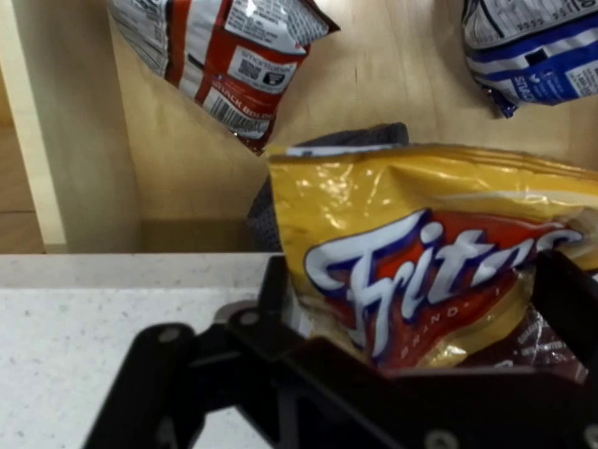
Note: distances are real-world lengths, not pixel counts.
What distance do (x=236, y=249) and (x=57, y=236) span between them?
124 mm

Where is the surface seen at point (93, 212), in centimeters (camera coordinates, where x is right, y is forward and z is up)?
(-12.4, 28.4, 0.7)

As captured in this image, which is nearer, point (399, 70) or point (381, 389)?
point (381, 389)

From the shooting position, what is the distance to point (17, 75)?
230 millimetres

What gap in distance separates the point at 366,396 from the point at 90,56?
27.8cm

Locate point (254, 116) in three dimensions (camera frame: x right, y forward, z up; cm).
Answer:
(-2.5, 26.5, 6.3)

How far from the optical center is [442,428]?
0.07 m

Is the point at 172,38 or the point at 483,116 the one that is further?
the point at 483,116

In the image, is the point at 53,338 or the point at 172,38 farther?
the point at 172,38

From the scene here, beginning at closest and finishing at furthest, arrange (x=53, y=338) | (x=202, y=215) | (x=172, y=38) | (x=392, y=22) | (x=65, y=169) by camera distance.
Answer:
(x=53, y=338), (x=172, y=38), (x=65, y=169), (x=392, y=22), (x=202, y=215)

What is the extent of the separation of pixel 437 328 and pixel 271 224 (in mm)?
146

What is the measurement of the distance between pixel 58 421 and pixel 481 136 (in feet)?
0.95

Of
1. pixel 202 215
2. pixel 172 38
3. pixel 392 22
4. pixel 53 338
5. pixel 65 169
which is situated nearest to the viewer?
pixel 53 338

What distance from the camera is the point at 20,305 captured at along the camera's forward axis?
0.20m

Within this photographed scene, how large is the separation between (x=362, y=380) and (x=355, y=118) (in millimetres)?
245

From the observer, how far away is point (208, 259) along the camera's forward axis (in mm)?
210

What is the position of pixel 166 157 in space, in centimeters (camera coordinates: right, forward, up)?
(-9.4, 33.0, 4.8)

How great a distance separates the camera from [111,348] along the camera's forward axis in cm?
19.9

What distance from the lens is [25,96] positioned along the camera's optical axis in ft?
0.77

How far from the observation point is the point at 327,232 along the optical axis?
135mm

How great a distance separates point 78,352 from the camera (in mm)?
202

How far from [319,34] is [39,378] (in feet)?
0.66

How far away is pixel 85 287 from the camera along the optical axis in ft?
0.63
